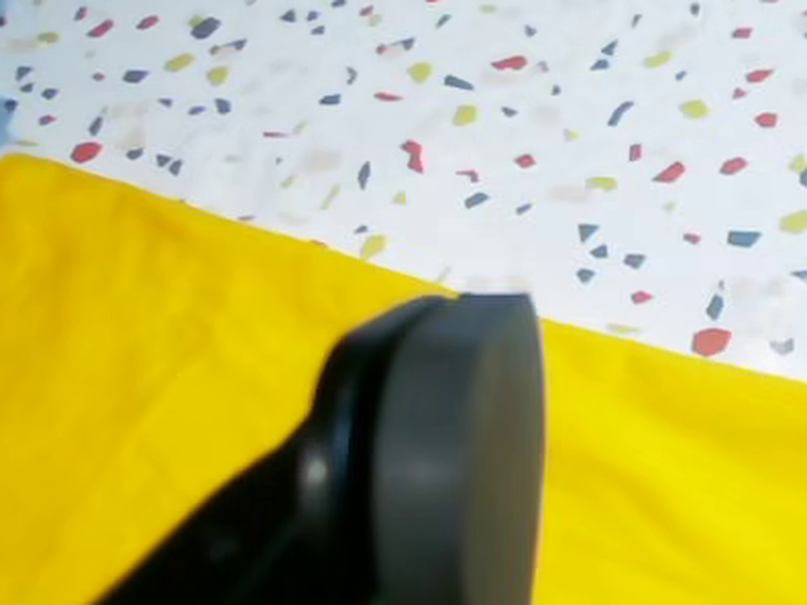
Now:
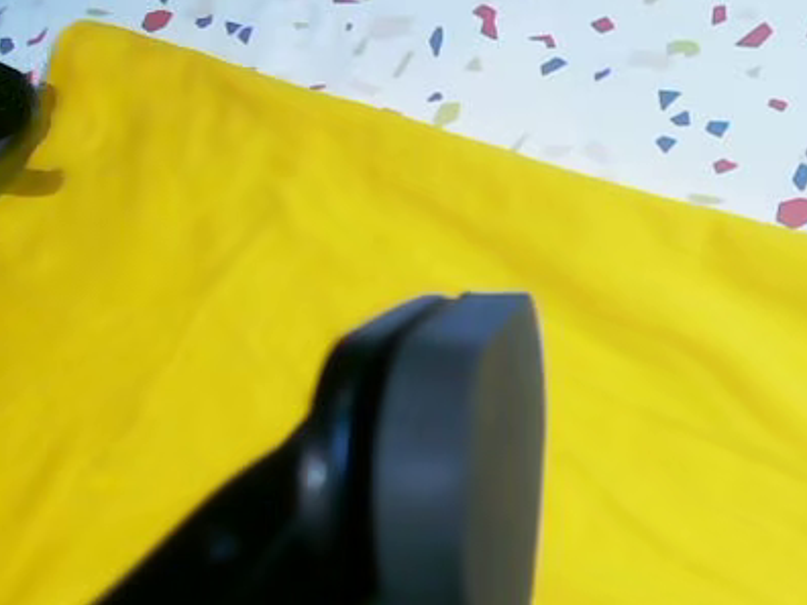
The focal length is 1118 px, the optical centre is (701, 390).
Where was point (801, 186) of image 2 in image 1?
[714, 316]
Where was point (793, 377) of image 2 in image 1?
[709, 502]
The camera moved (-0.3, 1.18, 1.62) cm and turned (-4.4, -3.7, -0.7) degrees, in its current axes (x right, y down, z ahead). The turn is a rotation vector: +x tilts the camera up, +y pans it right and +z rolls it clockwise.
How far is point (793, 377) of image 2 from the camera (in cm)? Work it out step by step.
Match in image 1: (709, 502)
Lens distortion: small
With the camera's turn undone = (709, 502) rotated by (4.4, 3.7, 0.7) degrees = (780, 416)
Disparity in y = 416 - 377 = 39 px
Pixels from centre = 416 - 390 = 26 px
Depth = (focal length * move down - pixels from centre * move ahead) / disparity = (1118 * 1.18 - 26 * 1.62) / 39 = (1319.24 - 42.12) / 39 = 1277.12 / 39 = 32.7 cm
